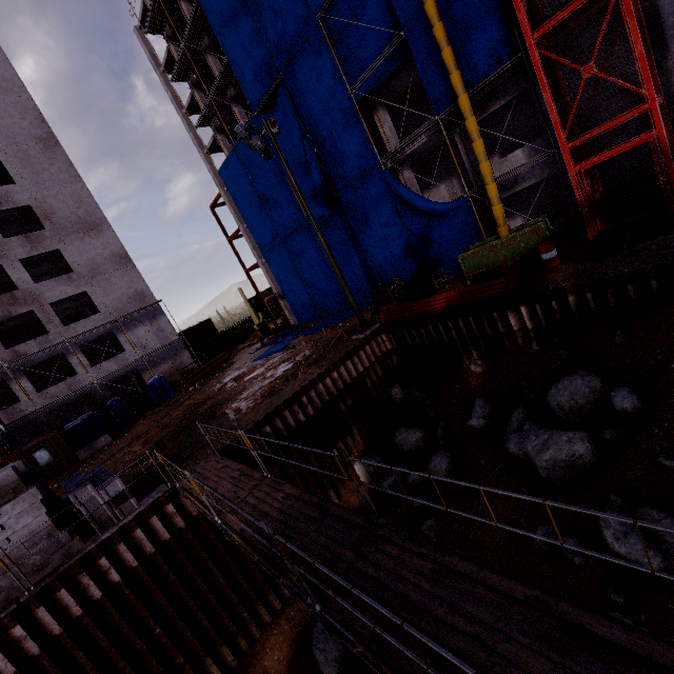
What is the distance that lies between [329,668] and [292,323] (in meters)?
30.7

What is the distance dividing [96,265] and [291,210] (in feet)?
62.2

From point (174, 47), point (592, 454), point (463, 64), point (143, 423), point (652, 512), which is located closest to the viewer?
point (652, 512)

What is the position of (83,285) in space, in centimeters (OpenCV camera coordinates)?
(-2237, -451, 2977)

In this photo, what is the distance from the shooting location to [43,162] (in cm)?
2923

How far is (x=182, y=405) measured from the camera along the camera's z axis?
2408 cm

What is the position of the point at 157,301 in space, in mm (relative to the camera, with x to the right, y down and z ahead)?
(-16842, -3309, 31609)

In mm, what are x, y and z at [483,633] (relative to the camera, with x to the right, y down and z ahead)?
(1485, 2996, 3406)

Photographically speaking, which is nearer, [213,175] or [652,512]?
[652,512]

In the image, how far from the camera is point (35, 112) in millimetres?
29359

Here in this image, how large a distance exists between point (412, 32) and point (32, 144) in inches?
1284

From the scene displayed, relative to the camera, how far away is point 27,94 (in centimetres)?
2922

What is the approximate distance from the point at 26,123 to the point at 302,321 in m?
29.0

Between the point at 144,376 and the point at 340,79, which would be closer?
the point at 340,79

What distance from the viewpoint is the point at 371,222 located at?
22.1m

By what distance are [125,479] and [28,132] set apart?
33.0m

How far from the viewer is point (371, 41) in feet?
57.0

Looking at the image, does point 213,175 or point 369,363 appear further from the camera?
point 213,175

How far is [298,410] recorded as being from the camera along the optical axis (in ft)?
46.1

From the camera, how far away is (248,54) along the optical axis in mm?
22281

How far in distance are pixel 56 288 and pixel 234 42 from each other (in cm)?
2376

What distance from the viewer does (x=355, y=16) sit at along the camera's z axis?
680 inches

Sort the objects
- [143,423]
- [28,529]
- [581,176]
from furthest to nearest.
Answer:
1. [143,423]
2. [581,176]
3. [28,529]
